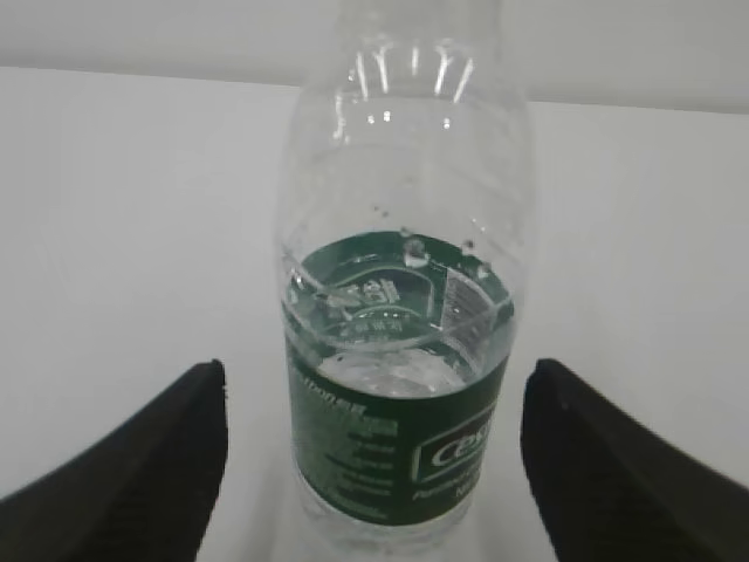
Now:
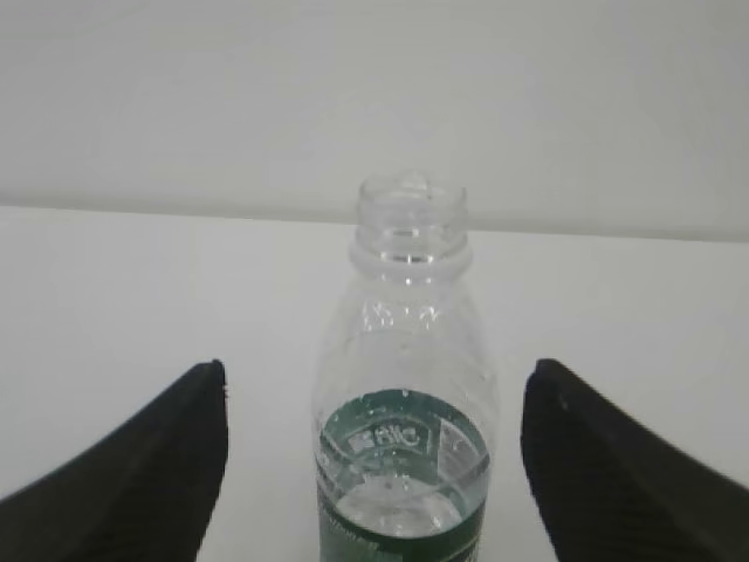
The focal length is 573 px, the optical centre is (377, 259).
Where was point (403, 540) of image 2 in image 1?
[397, 401]
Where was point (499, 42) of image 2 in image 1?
out of view
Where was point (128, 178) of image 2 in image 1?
[80, 26]
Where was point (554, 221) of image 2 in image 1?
[572, 91]
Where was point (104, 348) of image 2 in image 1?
[49, 208]
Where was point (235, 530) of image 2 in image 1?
hidden
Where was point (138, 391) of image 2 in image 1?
[87, 254]
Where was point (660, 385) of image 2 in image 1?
[692, 261]
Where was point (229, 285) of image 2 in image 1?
[198, 146]
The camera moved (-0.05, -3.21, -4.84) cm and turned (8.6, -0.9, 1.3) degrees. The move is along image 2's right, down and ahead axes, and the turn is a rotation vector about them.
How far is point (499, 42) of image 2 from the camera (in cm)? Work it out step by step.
Match in image 1: out of view, so can't triangulate
Depth by eye: about 42.7 cm
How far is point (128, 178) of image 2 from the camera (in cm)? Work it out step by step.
Match in image 1: (80, 26)
Lens distortion: small
Without the rotation = (80, 26) rotated by (-8.6, 0.9, -1.3) degrees = (101, 129)
Parallax in y = 129 - 178 = -49 px
Pixels from centre = 129 - 259 = -130 px
Depth = (focal length * move down - pixels from centre * move ahead) / parallax = (573 * (-3.21) - (-130) * (-4.84)) / (-49) = (-1839.33 - 629.2) / (-49) = -2468.53 / (-49) = 50.4 cm
